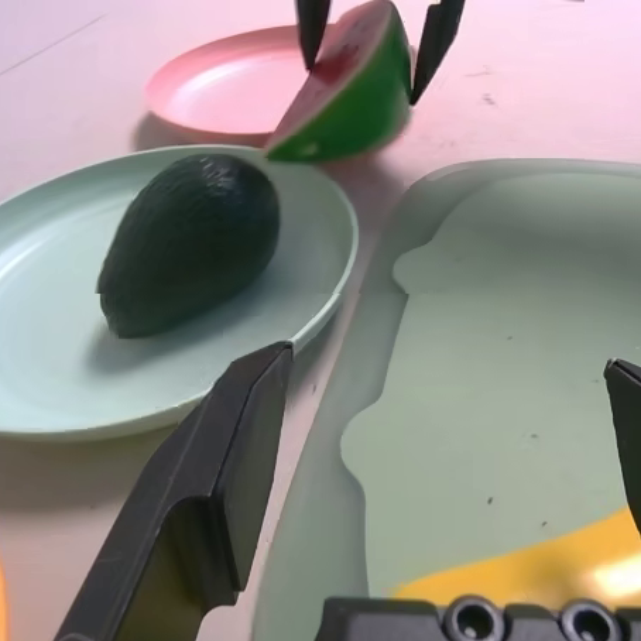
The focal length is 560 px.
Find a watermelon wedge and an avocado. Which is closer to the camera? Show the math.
Watermelon wedge: pixel (352, 105), depth ≈ 28.4 cm
Avocado: pixel (198, 233), depth ≈ 22.0 cm
Depths: 22.0 < 28.4
Answer: avocado
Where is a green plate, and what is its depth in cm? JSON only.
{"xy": [41, 370], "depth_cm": 23.1}
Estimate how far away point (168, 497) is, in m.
0.077
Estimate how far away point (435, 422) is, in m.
0.211
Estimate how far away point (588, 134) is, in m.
0.369
